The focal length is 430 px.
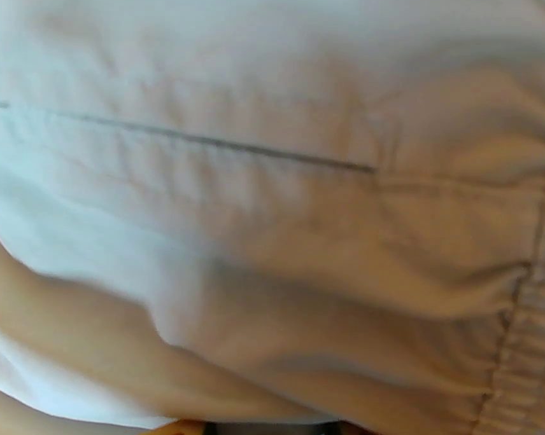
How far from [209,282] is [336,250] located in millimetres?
26

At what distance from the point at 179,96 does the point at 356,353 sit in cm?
5.8

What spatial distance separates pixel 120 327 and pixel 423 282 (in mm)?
70

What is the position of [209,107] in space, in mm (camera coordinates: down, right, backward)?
(-20, -11, -75)

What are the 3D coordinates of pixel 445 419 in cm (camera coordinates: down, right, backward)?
(4.1, 3.5, -7.3)

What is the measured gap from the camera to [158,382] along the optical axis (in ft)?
0.286

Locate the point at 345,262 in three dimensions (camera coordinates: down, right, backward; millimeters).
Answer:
(8, 12, -72)

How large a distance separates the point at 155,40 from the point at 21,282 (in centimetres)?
8.1

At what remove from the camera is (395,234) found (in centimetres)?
6.9

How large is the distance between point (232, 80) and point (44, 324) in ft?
0.266

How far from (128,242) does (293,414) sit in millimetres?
50

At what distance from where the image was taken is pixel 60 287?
105mm

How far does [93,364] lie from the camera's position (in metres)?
0.092

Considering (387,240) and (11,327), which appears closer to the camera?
(387,240)

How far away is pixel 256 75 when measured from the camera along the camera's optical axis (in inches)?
2.82

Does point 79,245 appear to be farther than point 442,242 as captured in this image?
Yes

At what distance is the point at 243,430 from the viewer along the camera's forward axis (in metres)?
0.089

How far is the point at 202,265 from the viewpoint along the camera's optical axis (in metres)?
0.083

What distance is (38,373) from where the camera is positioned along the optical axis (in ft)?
0.314

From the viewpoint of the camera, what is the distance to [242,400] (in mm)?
82
